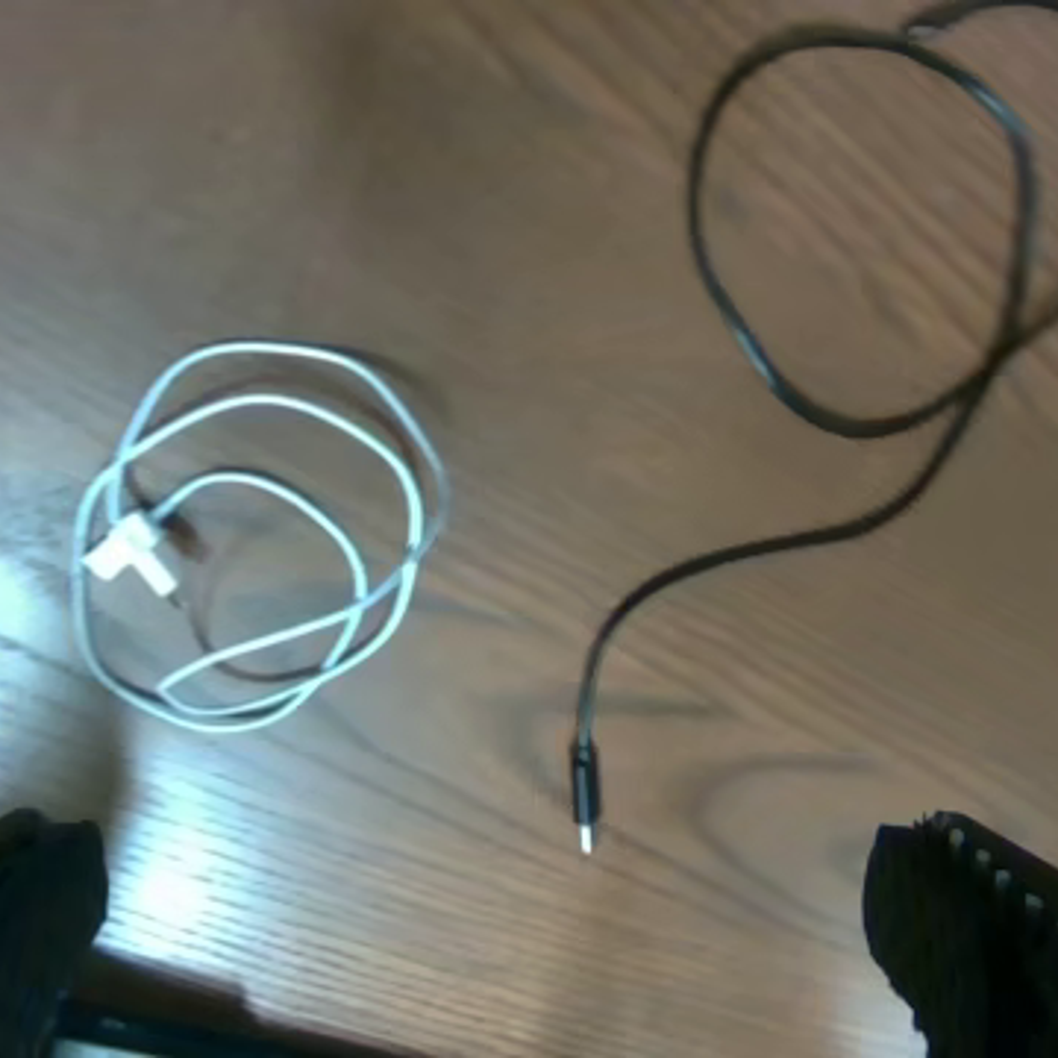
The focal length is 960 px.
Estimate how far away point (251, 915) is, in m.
0.385
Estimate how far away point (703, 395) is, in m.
0.386
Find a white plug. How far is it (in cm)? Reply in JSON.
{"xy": [121, 553], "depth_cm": 33.6}
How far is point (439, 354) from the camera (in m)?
0.352
